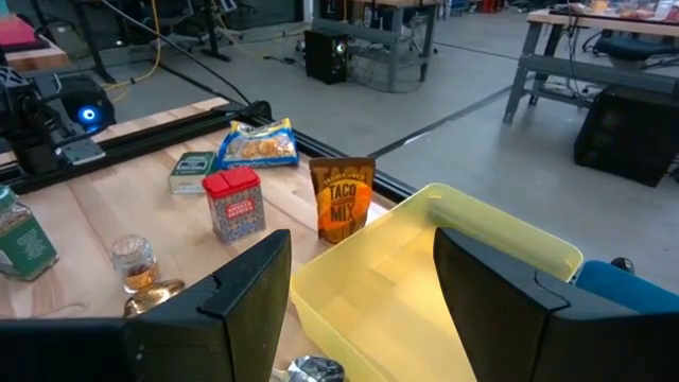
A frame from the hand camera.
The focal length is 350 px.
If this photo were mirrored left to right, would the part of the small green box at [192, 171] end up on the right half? yes
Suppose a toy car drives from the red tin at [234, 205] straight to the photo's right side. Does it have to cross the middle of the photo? yes
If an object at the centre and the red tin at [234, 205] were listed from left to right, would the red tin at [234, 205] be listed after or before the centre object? before
